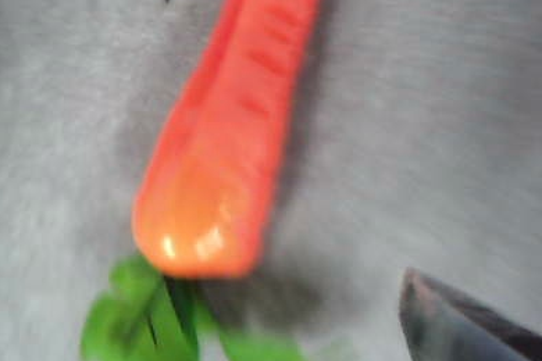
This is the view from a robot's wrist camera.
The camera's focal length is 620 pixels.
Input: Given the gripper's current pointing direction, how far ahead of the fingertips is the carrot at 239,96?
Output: 2.7 inches more.
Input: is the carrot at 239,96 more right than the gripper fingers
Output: yes
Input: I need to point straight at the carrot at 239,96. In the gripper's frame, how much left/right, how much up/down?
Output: It's 0.6 inches right and 0.9 inches up in the gripper's frame.
